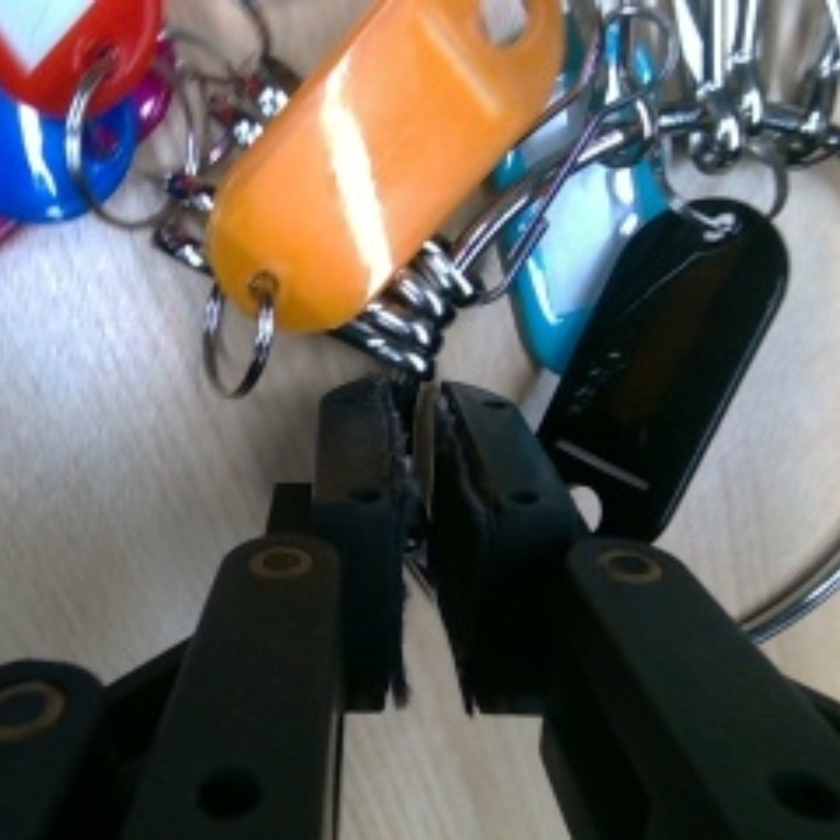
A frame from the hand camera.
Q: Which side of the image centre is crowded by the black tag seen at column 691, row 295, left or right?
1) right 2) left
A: 1
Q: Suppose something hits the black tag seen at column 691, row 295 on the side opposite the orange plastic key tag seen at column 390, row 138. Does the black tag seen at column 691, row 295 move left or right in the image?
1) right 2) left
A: 2
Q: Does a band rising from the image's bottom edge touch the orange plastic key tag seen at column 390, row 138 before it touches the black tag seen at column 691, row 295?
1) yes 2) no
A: 2
